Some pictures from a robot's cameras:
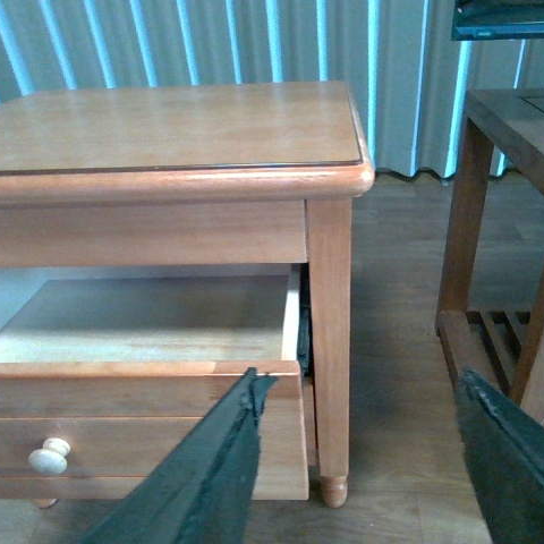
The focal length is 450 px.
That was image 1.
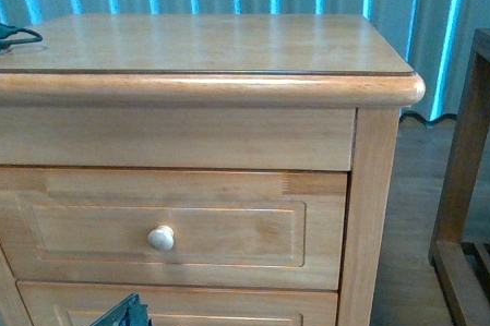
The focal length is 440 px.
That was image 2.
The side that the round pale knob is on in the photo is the left.
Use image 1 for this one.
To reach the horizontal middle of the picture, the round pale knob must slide right.
